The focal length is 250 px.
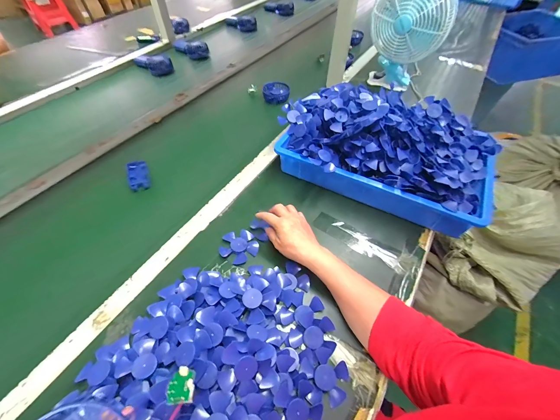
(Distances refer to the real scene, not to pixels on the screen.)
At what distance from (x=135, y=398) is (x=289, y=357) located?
0.675 ft

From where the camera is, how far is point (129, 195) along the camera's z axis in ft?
1.918

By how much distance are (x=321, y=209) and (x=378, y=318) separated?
25.1 cm

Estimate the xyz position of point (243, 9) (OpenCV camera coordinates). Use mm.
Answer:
(-195, -1071, 1361)

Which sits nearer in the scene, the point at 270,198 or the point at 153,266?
the point at 153,266

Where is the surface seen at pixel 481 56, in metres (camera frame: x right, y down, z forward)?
(0.783, -0.598, 0.992)

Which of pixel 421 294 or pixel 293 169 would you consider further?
pixel 421 294

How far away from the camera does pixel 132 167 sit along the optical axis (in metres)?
0.628

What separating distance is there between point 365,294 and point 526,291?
505 millimetres

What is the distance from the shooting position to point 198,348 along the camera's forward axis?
34.8 centimetres

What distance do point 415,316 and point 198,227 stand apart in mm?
407

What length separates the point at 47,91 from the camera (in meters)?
0.812

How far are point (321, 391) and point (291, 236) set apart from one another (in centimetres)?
22.6

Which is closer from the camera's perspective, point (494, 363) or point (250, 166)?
point (494, 363)

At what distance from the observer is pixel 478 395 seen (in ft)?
0.793

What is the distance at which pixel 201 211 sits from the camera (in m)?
0.540

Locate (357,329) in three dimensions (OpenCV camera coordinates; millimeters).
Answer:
(119, 184, 392)

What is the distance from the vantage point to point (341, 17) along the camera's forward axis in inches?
25.93

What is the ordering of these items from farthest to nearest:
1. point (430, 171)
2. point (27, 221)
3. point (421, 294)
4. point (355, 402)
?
point (421, 294), point (27, 221), point (430, 171), point (355, 402)

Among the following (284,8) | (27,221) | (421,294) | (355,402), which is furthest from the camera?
(284,8)

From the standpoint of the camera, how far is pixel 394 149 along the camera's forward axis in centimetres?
49.6

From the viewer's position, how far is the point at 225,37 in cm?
118.8

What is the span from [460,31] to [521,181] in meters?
0.636
